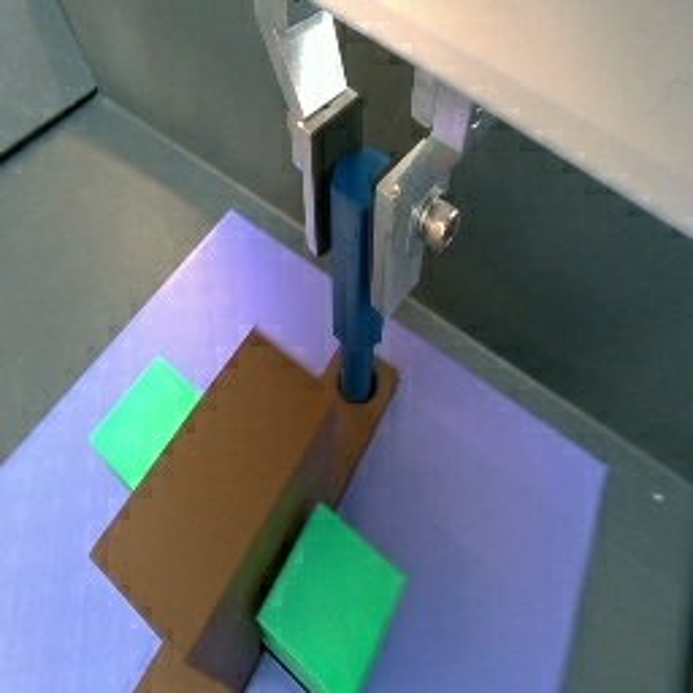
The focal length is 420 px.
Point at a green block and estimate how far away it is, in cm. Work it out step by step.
Position in the image: (326, 618)
Opposite edges: (279, 580), (383, 632)
Size in pixels = sqrt((383 - 279)^2 + (632 - 580)^2) = 116 px
Physical size: about 3.0 cm
Depth = focal length * physical size / size in pixels = 420 * 3.0 / 116 = 10.9 cm
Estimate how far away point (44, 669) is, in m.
0.152
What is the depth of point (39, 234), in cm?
31.7
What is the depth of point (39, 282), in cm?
29.7
